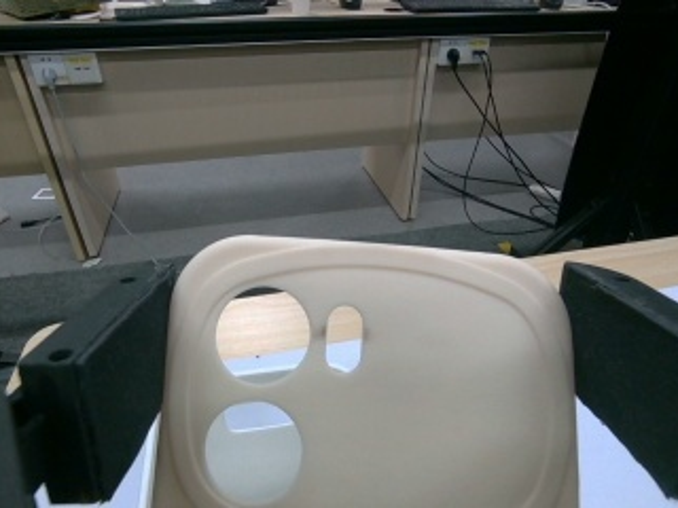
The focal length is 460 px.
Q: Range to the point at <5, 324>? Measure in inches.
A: 52.0 inches, roughly.
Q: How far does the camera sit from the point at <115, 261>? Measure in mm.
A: It's roughly 1590 millimeters from the lens.
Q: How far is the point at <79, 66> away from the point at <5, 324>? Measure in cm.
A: Approximately 78.3 centimeters.
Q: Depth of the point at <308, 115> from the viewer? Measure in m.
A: Roughly 1.539 meters.
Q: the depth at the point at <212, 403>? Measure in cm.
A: The point at <212, 403> sits about 8.7 centimeters away.
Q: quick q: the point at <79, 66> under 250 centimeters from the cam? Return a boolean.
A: True
